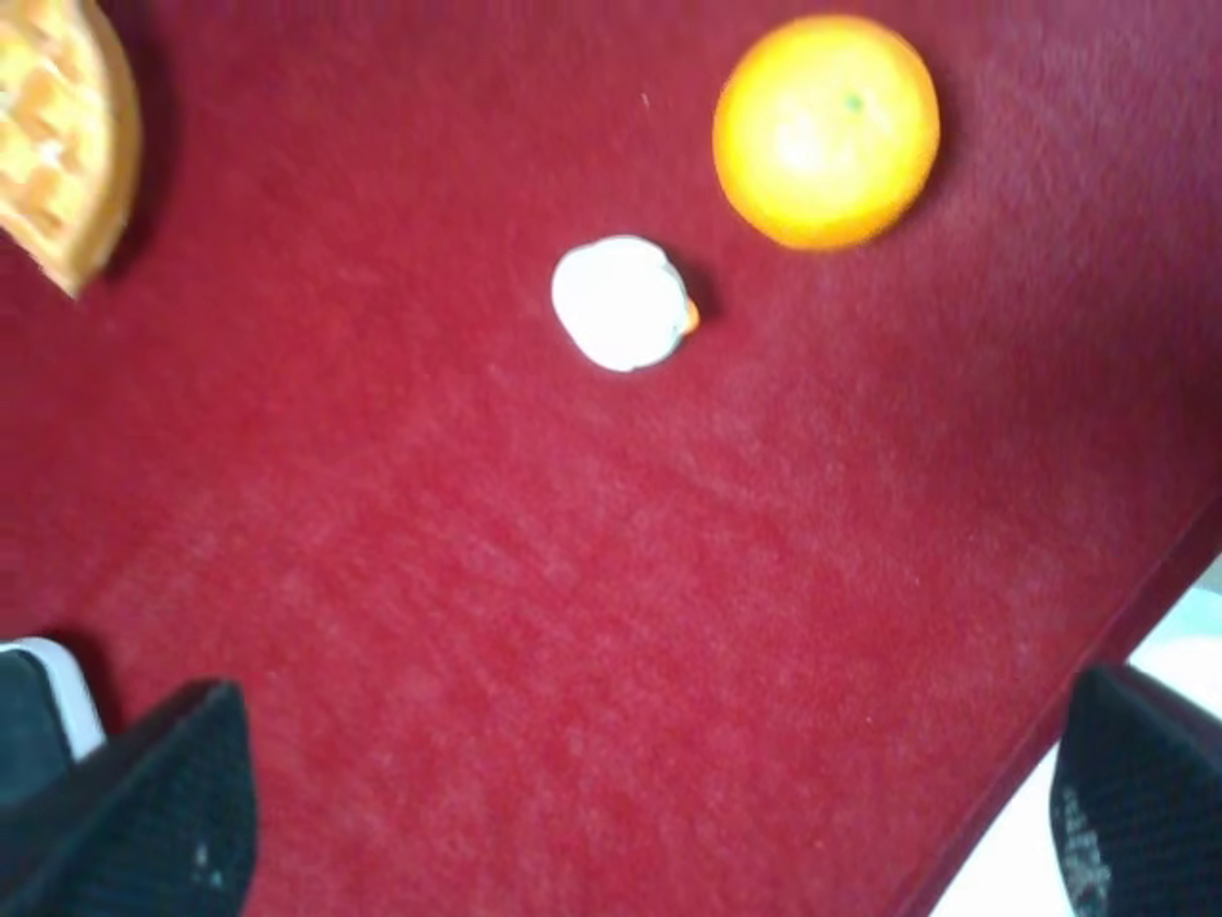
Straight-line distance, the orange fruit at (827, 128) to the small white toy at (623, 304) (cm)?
Just about 8.7 centimeters.

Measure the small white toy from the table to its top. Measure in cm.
It stands 4.0 centimeters high.

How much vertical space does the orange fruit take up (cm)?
Its top is 7.1 centimeters up.

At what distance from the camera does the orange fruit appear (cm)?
Roughly 37.0 centimeters.

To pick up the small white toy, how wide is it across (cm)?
4.5 centimeters, roughly.

